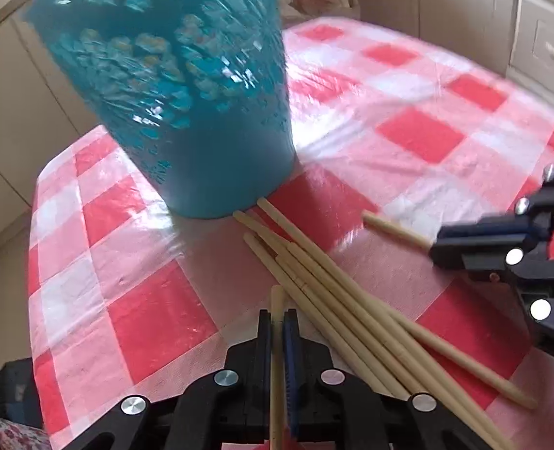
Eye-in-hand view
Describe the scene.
Several thin wooden sticks lie on a surface with a red and white checked cover. A teal container with a cut-out pattern stands behind them. Black gripper parts are visible at the bottom and right, with one stick upright at the bottom gripper.
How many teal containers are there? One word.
One
What's the spatial distance between the point at (158, 297) and the teal holder at (187, 88)? Round it. Tell me briefly.
My estimate is 11 cm.
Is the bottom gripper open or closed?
Closed on a stick
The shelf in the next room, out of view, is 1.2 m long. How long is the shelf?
1.2 m
